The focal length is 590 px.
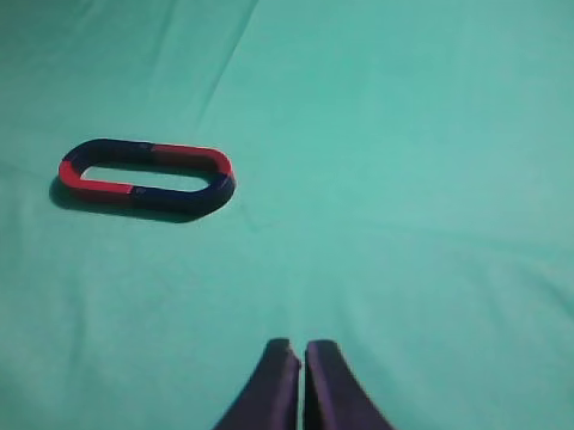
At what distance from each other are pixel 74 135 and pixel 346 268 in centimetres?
31.1

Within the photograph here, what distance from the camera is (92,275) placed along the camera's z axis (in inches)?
18.41

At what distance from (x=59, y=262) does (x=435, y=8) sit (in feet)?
1.55

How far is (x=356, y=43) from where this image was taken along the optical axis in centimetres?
63.4

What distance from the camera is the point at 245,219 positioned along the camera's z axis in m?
0.50

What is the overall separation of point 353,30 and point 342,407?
2.014 ft

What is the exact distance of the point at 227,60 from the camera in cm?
64.6

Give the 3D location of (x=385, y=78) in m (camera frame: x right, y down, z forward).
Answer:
(0.100, -0.139, 0.593)

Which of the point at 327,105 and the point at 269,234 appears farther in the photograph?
the point at 327,105

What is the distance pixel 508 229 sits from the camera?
458 mm

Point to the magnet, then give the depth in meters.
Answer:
[173, 196], 0.492 meters

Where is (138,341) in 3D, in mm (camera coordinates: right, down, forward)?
(-107, 90, 427)

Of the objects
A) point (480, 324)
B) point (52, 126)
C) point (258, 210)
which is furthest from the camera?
point (52, 126)

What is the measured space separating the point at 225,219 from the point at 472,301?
210 millimetres

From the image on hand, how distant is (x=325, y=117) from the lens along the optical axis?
22.34 inches

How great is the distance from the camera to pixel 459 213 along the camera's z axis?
47.5cm

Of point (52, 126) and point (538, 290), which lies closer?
point (538, 290)

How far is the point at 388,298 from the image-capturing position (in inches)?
17.10
